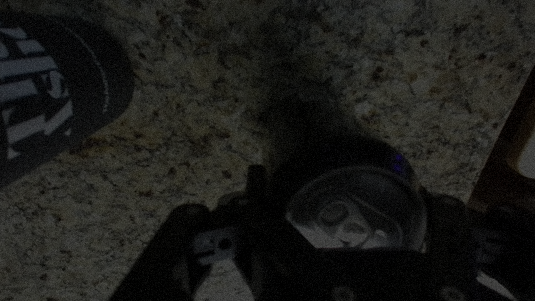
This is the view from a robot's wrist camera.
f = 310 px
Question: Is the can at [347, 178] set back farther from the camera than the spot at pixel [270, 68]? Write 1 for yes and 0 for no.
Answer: 0

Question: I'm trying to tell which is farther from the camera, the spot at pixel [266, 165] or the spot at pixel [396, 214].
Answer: the spot at pixel [266, 165]

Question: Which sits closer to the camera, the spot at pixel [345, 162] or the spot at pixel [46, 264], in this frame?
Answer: the spot at pixel [345, 162]

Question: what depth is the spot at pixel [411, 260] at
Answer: 0.093 m

